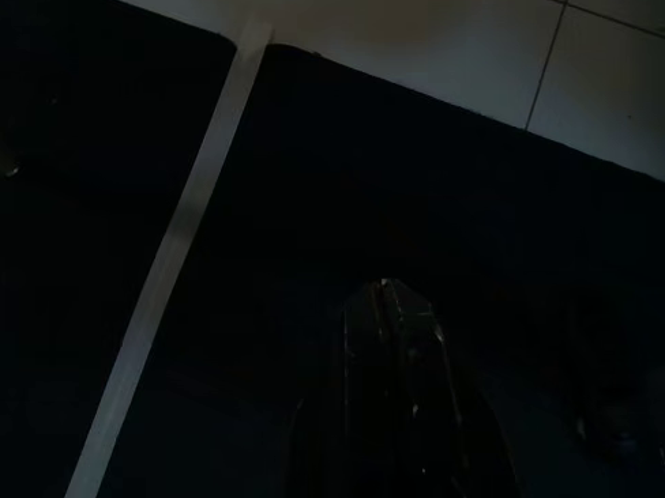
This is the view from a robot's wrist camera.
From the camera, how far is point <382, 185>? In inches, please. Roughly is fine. About 26 inches
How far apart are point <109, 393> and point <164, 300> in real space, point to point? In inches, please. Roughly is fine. About 5 inches
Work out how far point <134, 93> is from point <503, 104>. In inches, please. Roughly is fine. About 18 inches
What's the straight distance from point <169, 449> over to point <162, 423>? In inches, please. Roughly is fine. About 1 inch
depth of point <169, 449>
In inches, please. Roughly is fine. About 24 inches
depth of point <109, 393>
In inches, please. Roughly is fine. About 25 inches
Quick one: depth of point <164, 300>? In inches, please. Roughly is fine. About 25 inches
